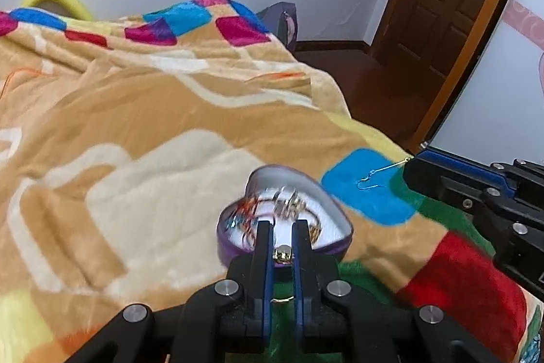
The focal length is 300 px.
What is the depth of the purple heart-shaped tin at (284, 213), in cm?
23.9
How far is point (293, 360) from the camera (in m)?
0.165
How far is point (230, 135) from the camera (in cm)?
32.1
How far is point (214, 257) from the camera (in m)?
0.217
